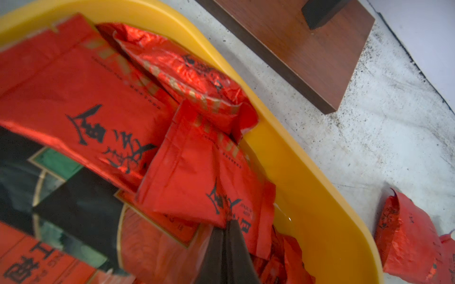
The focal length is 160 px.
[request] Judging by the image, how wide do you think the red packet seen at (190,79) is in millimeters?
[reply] 22 millimeters.
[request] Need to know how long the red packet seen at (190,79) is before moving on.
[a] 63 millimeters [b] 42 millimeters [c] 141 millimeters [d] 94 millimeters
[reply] [d]
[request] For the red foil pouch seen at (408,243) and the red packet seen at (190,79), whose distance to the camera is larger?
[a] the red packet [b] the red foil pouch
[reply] [b]
